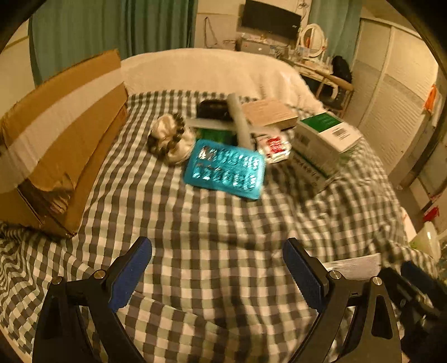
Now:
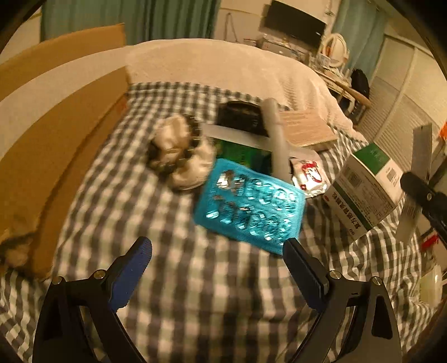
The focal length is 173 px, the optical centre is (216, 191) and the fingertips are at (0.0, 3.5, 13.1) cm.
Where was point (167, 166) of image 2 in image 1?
[163, 149]
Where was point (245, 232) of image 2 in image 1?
[220, 184]
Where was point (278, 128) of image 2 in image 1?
[240, 114]
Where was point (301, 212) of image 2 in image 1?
[263, 168]
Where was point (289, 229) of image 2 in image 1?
[254, 180]
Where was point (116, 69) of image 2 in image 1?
[116, 86]
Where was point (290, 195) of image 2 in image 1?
[252, 158]
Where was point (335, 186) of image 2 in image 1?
[292, 150]
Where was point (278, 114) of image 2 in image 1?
[241, 104]
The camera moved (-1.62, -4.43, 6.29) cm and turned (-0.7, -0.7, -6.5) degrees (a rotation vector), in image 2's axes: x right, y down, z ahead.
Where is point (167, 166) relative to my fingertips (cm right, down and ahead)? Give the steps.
Same point in image 1: (163, 149)
Lens distortion: too large to triangulate
Estimated depth: about 16.2 cm
Right of the camera: about -4.8 cm
Down from the camera: about -2.4 cm
From the fingertips = (right, down, depth) - fingertips = (-4.8, -2.4, 16.2) - (0.0, 3.5, 13.1) = (-4.8, -5.9, 3.1) cm
Would the fingertips close on that exact spot? no
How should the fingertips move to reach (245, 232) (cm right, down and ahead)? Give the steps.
Same point in image 1: (220, 184)
Lens distortion: small
Without the rotation = (220, 184) rotated by (0.7, 0.7, 6.5) degrees = (223, 183)
Shift in y = 183 - 232 = -49 px
Pixels from centre = 183 - 191 = -8 px
Depth = (focal length * move down - pixels from centre * move ahead) / shift = (173 * (-4.43) - (-8) * 6.29) / (-49) = (-766.39 - (-50.32)) / (-49) = -716.07 / (-49) = 14.6 cm
Right of the camera = (x - centre x) * depth / focal length = (245 - 216) * 14.6 / 173 = 2.4 cm
Down from the camera = (y - centre y) * depth / focal length = (232 - 191) * 14.6 / 173 = 3.5 cm
From the fingertips = (right, down, depth) - fingertips = (2.4, 3.5, 14.6) - (0.0, 3.5, 13.1) = (2.4, 0.0, 1.5) cm
Would the fingertips close on that exact spot? maybe
